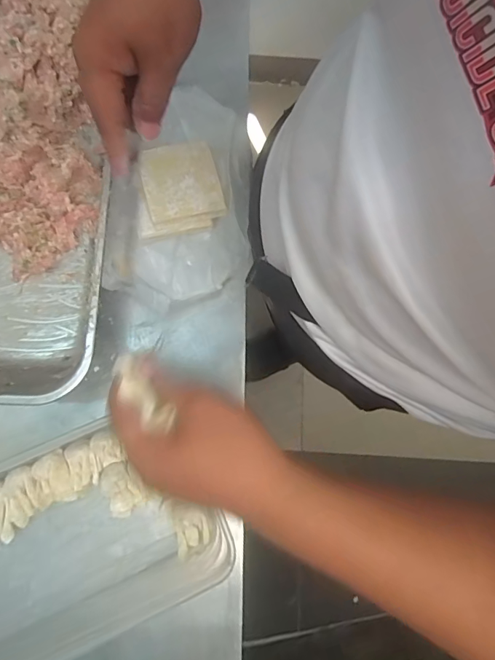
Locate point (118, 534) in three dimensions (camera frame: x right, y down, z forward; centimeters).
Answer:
(-12.9, 18.9, 47.0)

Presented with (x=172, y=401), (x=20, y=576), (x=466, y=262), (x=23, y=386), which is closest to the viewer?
(x=466, y=262)

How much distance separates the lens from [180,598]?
427mm

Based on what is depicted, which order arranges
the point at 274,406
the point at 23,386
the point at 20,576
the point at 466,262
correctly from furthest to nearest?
the point at 274,406, the point at 20,576, the point at 23,386, the point at 466,262

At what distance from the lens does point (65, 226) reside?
18.33 inches

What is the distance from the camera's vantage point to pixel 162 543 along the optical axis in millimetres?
476

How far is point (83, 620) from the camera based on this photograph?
18.19 inches

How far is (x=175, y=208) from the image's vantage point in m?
0.460

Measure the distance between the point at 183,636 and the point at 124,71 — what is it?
0.507m

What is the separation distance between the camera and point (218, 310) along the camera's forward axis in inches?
19.68

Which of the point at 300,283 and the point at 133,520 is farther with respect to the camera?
the point at 133,520

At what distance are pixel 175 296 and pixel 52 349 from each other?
14.4cm

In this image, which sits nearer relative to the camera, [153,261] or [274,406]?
[153,261]

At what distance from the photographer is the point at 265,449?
1.016 ft

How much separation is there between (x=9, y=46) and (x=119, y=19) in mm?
267

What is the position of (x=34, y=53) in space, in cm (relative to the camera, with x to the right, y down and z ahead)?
(-23.5, -30.5, 41.5)

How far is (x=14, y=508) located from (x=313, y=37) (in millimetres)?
916

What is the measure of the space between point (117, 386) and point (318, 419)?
1.107 m

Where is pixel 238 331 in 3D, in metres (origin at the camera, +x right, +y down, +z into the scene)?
(-0.013, -0.007, 0.503)

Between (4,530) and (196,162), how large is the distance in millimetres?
414

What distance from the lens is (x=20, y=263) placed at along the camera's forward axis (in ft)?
1.538

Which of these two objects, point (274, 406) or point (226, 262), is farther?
point (274, 406)

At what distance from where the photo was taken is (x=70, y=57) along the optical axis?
1.428ft
